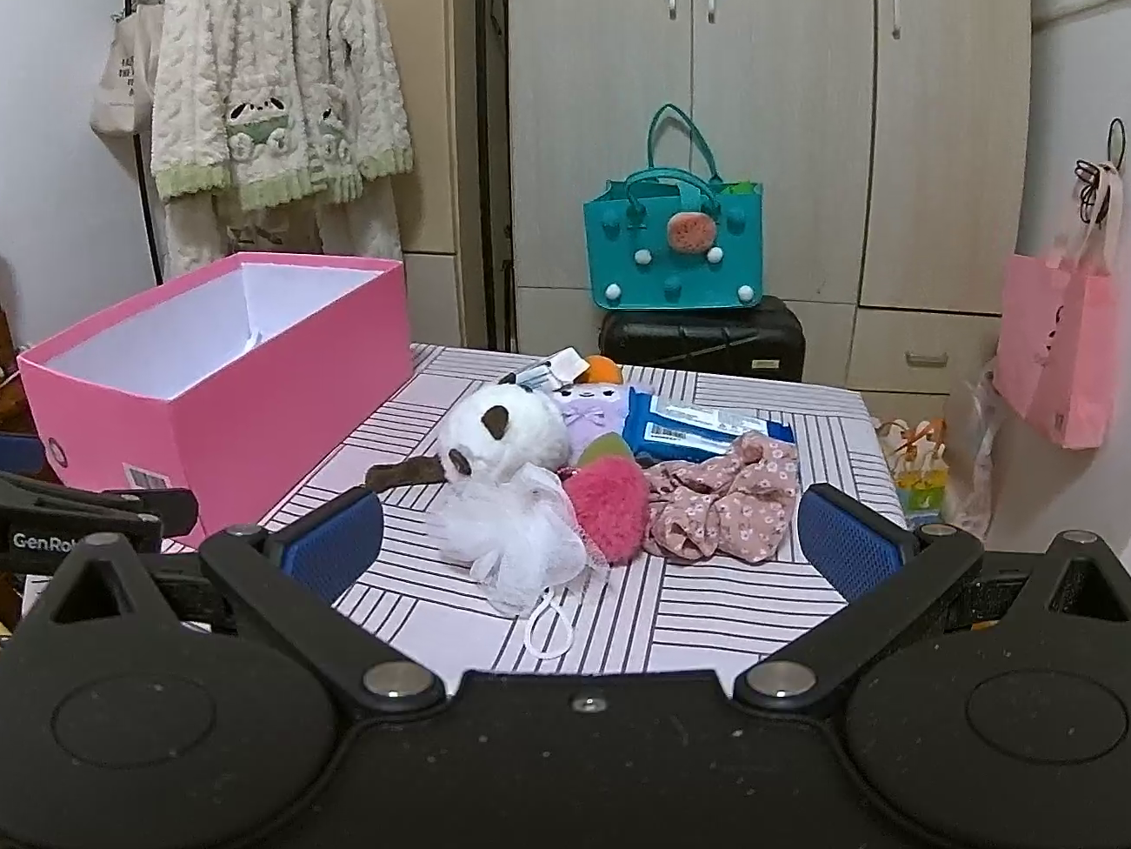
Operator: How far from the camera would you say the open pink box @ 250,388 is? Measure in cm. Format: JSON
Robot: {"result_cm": 36.6}
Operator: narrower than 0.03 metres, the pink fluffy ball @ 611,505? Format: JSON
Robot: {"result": false}
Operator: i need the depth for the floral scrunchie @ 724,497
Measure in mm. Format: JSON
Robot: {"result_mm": 363}
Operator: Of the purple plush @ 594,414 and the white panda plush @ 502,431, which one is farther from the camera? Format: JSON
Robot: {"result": "purple plush"}
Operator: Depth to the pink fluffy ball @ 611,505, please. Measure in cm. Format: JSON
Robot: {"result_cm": 34.9}
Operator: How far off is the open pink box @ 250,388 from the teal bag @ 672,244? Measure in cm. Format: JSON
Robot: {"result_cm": 79.1}
